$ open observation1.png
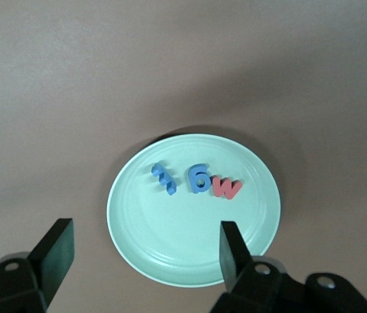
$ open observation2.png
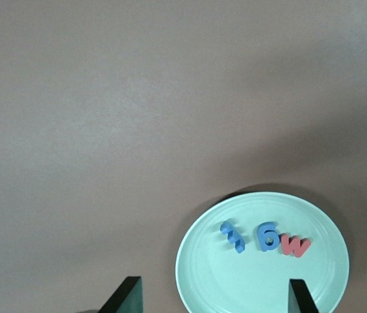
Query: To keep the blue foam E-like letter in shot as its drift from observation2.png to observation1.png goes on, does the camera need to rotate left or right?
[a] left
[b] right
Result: a
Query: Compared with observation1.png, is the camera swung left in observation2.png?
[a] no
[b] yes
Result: b
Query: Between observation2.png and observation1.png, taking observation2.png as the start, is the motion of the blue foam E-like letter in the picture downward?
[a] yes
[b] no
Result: b
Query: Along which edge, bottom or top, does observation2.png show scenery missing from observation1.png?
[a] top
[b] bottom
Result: a
